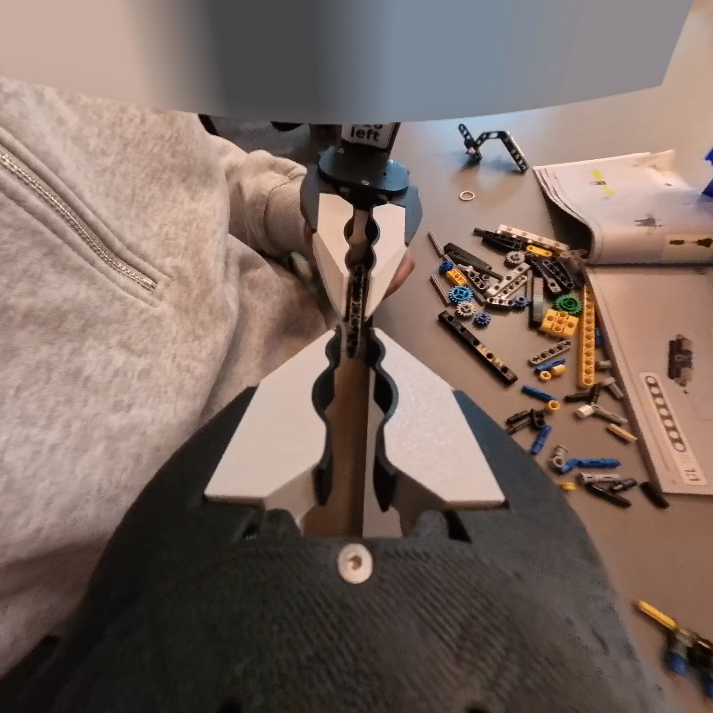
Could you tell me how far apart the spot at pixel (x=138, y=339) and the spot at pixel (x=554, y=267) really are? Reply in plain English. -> Roughly 34 cm.
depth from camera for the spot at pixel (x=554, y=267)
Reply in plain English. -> About 28 cm.
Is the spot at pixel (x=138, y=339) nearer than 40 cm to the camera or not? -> yes
